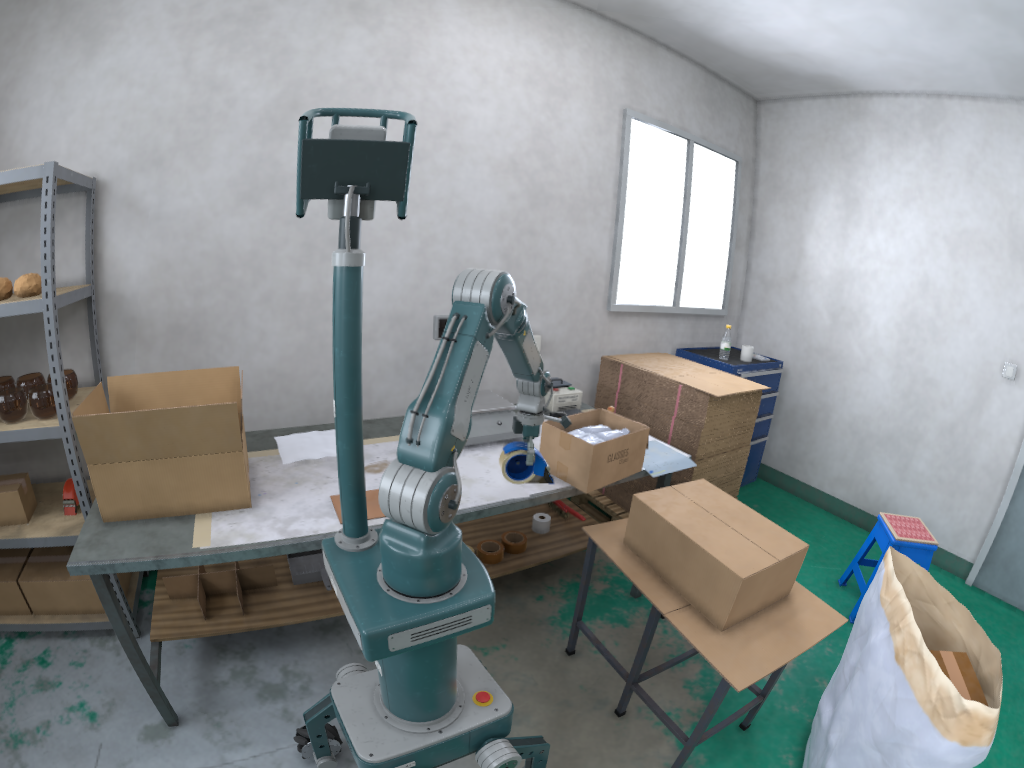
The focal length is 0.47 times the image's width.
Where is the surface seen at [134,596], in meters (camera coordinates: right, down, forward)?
(-1.516, 0.853, 1.373)

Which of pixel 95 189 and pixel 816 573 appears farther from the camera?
pixel 816 573

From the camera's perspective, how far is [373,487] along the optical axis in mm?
1344

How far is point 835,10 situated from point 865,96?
106.9cm

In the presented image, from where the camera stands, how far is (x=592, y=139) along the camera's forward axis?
7.333 ft

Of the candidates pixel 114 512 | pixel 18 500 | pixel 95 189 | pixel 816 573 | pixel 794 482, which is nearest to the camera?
pixel 114 512

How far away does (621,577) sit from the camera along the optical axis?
209.8 centimetres

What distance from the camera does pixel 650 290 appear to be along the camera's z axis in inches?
106.82

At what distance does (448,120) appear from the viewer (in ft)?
6.08

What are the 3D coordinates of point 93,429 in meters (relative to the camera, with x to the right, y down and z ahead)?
(-1.012, 0.110, 0.846)

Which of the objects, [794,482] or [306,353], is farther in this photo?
[794,482]

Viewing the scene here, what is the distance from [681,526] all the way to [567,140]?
1878 millimetres

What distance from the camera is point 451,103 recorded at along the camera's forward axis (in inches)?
72.16

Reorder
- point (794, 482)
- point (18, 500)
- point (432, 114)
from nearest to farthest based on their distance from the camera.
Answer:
1. point (18, 500)
2. point (432, 114)
3. point (794, 482)

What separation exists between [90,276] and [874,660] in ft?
9.35

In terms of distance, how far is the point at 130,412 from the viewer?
887mm

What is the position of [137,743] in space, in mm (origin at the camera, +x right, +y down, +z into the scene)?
(-1175, 1128, 867)

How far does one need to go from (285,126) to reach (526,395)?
1421mm

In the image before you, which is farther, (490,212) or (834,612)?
(490,212)

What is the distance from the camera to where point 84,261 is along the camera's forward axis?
125.9 cm

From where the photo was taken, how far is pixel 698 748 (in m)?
1.16

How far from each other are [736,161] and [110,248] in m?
3.57

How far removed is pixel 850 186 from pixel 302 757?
388.3 cm
